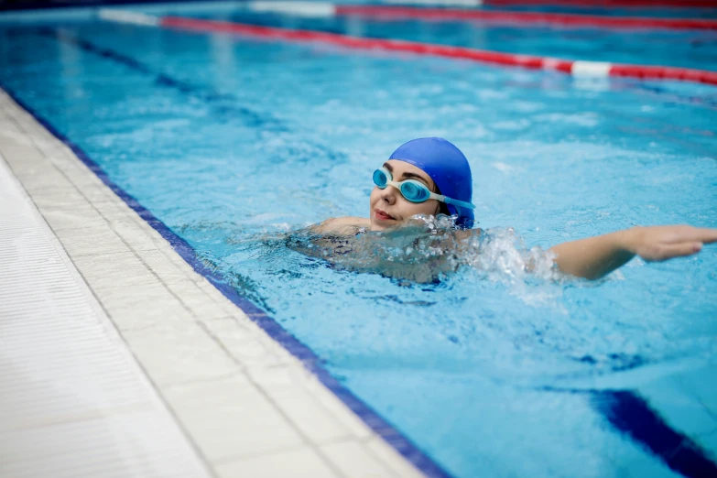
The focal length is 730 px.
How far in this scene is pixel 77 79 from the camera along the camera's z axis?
8.89 meters

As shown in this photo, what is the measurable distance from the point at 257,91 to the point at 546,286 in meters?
5.99

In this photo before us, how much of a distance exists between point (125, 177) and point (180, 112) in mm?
2361

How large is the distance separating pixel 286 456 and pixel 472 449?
56cm

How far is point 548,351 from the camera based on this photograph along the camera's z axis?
2.43 meters

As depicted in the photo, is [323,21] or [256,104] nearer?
[256,104]

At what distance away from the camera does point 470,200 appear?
3.09m

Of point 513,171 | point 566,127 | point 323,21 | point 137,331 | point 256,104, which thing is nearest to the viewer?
point 137,331

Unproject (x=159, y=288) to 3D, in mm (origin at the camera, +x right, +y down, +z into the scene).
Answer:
(-710, 178, 2615)

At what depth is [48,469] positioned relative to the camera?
1.66 metres

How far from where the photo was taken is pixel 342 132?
6.22 metres

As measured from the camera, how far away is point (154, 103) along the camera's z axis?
24.5ft

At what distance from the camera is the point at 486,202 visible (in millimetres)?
4336

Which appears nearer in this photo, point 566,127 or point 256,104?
point 566,127

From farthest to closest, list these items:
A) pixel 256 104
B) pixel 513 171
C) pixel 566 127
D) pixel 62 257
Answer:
1. pixel 256 104
2. pixel 566 127
3. pixel 513 171
4. pixel 62 257

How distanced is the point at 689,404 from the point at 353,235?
1493 mm

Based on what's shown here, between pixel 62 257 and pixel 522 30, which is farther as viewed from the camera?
pixel 522 30

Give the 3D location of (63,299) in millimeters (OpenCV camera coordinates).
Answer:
(-1020, 211, 2533)

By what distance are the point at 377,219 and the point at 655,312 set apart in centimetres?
112

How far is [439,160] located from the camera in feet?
9.58

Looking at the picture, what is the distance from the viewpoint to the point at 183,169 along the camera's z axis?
5.13m

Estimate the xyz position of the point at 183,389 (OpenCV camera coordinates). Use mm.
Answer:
(-463, 399, 1939)

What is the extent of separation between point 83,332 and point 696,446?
1820 mm
